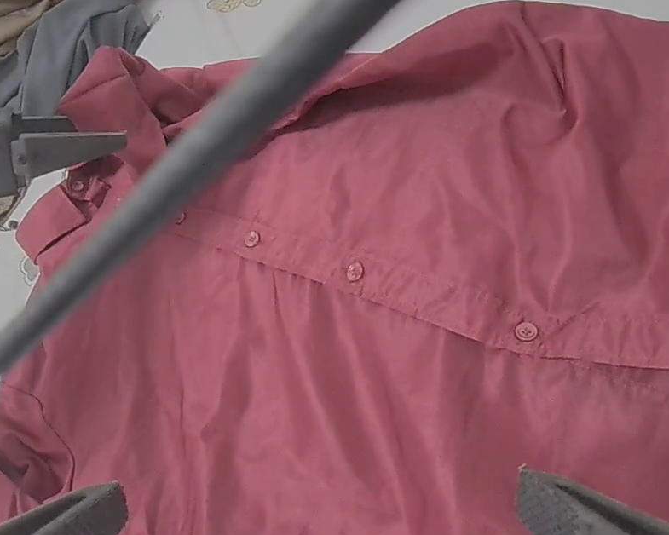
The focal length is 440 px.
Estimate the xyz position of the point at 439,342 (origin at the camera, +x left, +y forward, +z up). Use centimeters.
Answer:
(-5.9, 24.4, -4.2)

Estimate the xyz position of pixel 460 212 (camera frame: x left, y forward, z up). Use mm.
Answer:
(-77, 264, 34)

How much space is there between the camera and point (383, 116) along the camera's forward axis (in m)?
0.319

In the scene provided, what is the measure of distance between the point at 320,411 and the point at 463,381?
0.285 feet

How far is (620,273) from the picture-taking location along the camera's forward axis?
0.210 metres

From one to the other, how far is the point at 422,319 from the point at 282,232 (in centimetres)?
12.3

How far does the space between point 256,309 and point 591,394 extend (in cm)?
21.4

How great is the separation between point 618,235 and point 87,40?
0.602 meters

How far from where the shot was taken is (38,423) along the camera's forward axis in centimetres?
34.2

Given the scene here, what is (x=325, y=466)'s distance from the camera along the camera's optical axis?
0.804 ft

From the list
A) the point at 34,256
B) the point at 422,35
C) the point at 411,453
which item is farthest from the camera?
the point at 34,256

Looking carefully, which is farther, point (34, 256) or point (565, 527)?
point (34, 256)

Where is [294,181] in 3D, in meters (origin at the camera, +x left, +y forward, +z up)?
(0.030, 0.331, 0.065)

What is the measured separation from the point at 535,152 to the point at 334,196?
0.138 meters

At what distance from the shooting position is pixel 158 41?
514 mm

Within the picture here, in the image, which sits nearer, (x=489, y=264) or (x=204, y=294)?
(x=489, y=264)

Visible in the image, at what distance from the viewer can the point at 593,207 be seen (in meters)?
0.230

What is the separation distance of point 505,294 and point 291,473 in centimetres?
16.4

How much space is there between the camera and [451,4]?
13.27 inches

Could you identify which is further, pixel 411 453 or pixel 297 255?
pixel 297 255

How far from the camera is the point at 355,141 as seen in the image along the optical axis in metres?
0.321

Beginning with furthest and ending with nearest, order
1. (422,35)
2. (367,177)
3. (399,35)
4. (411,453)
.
(399,35) → (367,177) → (422,35) → (411,453)

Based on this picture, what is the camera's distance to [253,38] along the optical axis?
43.3cm
